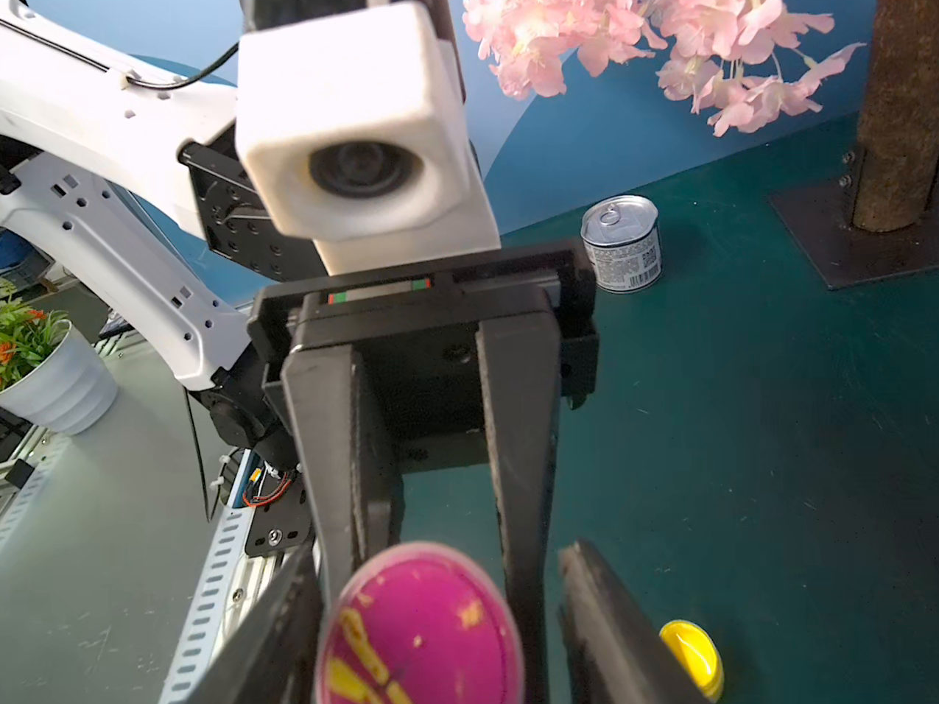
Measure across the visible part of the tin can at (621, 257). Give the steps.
Physical size ≈ 9.8 cm
Edge pixels: (617, 196), (624, 292)
Size in pixels = √((624 - 617)² + (292 - 196)²) = 96 px
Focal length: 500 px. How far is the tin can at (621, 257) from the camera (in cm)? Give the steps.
Distance from the camera = focal length · physical size / size in pixels = 500 · 9.8 / 96 = 51.0 cm
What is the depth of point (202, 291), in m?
0.43
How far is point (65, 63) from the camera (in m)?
0.27
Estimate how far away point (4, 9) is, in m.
0.26
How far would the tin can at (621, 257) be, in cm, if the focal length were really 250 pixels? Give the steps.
Distance from the camera = focal length · physical size / size in pixels = 250 · 9.8 / 96 = 25.5 cm
